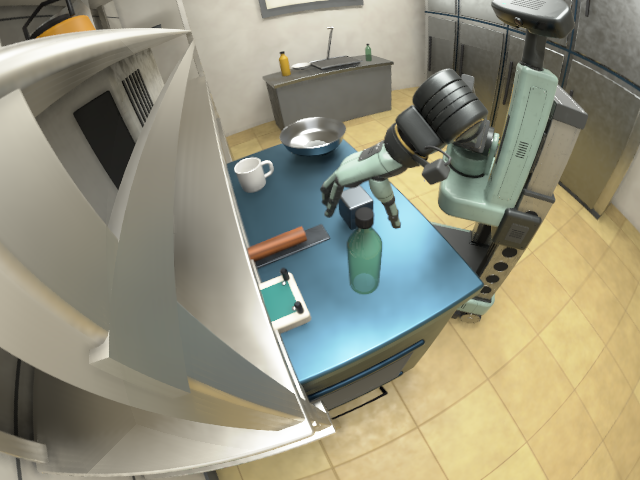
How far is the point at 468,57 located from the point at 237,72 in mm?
2674

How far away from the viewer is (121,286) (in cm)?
8.2

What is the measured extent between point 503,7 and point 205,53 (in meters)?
3.030

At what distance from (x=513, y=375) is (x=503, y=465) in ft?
1.638

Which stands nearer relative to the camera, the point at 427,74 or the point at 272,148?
the point at 272,148

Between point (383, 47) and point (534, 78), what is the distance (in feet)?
11.411

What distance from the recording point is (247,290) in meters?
0.495

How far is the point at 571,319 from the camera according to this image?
1.171 meters

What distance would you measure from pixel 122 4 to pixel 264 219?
3.101 m

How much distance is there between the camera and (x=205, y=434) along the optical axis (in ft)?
1.064

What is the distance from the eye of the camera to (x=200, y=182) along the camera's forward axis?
0.760 m

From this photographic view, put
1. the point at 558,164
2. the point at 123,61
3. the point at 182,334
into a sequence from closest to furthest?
1. the point at 182,334
2. the point at 123,61
3. the point at 558,164

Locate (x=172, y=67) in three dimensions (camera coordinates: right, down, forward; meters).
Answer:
(-1.638, -1.915, 2.290)

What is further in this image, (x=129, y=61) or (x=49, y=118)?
(x=129, y=61)

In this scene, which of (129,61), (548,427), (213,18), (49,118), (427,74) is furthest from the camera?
(427,74)

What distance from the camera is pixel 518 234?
2.535 ft

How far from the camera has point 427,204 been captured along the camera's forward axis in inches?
77.42

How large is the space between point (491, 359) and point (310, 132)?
1.460 meters

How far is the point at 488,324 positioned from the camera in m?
1.304

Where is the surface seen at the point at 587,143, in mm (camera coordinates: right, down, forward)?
(2332, -841, 1442)

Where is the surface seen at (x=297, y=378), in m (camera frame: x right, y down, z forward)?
(-0.043, 0.267, 0.478)

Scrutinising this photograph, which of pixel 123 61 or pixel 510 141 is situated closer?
pixel 123 61

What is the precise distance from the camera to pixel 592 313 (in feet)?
3.744
